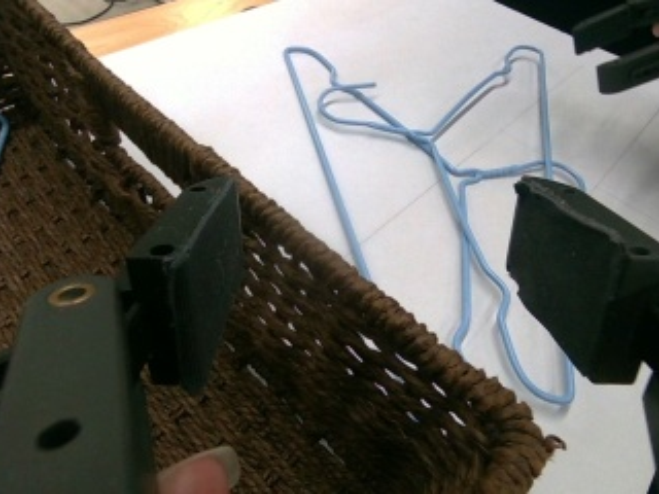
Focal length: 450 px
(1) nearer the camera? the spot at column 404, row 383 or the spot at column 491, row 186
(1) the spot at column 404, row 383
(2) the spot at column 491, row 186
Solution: (1)
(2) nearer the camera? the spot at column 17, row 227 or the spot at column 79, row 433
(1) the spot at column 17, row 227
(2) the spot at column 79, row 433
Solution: (2)
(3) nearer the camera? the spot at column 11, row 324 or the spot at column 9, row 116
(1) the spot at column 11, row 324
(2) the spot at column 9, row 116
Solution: (1)
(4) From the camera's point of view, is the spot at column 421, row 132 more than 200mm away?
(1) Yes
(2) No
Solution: (1)
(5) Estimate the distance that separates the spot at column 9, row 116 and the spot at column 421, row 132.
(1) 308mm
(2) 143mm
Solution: (1)
